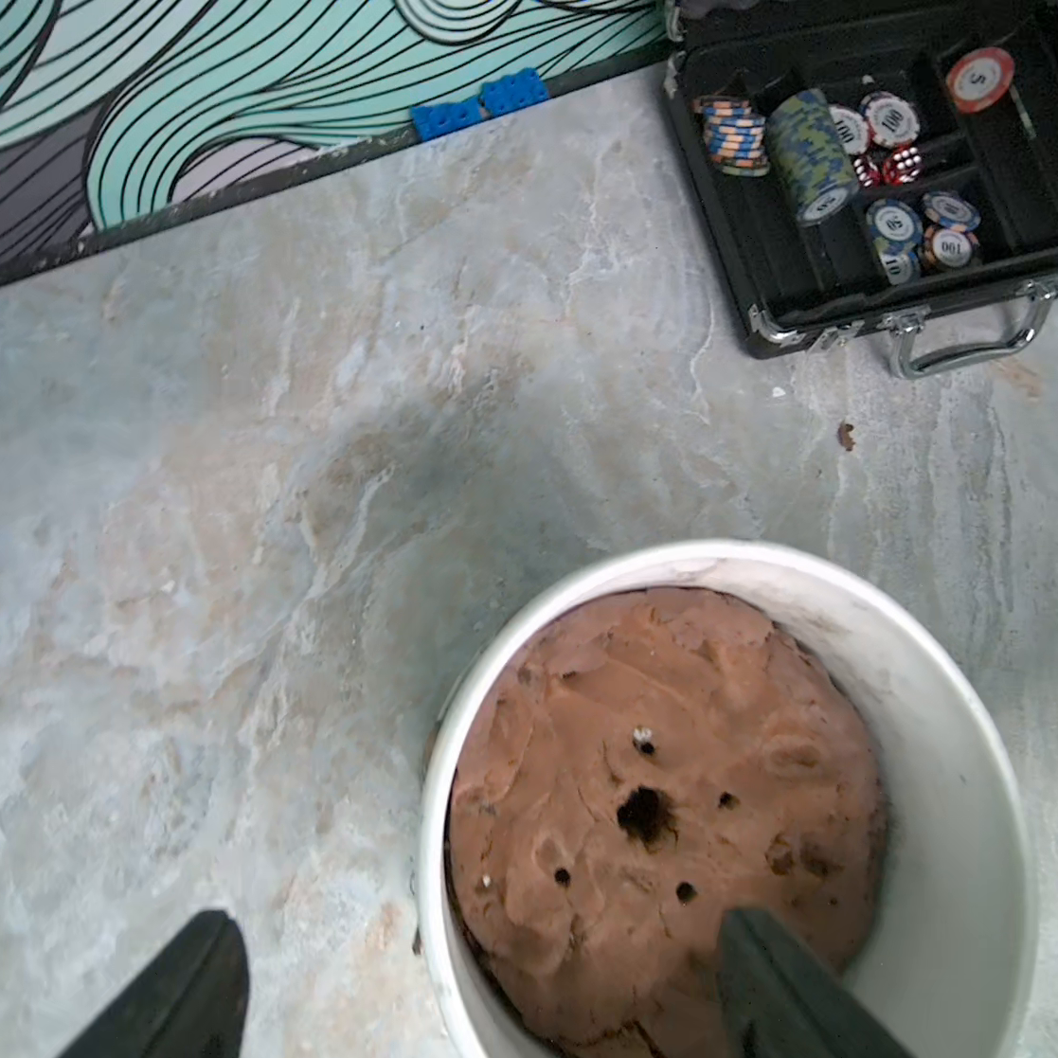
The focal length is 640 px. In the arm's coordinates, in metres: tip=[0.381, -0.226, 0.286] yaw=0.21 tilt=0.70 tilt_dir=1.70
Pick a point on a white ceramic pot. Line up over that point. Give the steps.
White ceramic pot: at (939, 973)
Spot straight below the gripper: (457, 811)
Gap right in the image ≈ 0.175 m
Gap up in the image ≈ -0.053 m
Image right, in the arm's axes = (cos(yaw), sin(yaw)) = (cos(0.21), sin(0.21)) = (0.978, 0.208)
Image up, in the arm's axes = (-sin(yaw), cos(yaw)) = (-0.208, 0.978)
Move = gap right × image right + gap up × image up = 0.175 × (0.978, 0.208) + (-0.053) × (-0.208, 0.978) = (0.182, -0.015) m
New position = tip + move = (0.381, -0.226) + (0.182, -0.015) = (0.563, -0.241) m
Length of the move = √(0.182² + (-0.015)²) = 0.183 m
Lined up before moving (within 0.02 m)? 0.183 ≥ 0.02, so no
